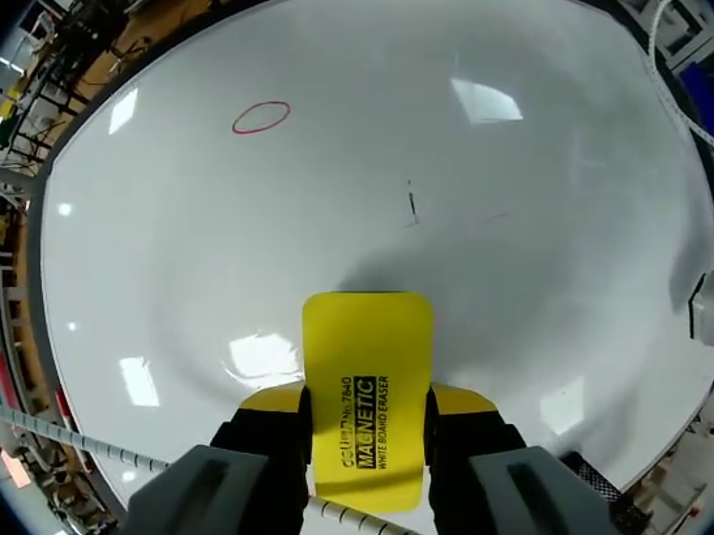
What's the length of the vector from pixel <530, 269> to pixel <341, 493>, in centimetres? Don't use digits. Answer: fifteen centimetres
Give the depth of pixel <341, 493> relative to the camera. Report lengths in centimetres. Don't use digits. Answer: eight centimetres
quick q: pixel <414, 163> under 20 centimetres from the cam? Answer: yes
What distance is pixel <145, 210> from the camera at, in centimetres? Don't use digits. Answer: sixteen centimetres
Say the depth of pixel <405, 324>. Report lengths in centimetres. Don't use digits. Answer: nine centimetres
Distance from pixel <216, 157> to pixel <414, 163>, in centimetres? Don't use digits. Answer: twelve centimetres
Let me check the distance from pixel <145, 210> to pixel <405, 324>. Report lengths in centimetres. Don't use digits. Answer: nineteen centimetres
